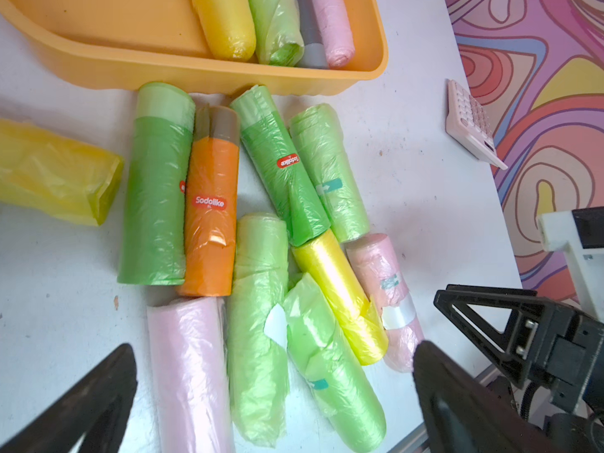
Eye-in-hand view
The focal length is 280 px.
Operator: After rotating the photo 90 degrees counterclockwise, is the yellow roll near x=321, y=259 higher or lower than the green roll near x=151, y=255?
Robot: higher
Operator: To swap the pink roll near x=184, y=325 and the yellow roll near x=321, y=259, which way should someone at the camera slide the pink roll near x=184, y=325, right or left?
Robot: right
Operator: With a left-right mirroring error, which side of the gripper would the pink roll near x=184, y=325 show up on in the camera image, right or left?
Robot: right
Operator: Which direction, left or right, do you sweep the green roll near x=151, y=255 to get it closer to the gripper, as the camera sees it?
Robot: right
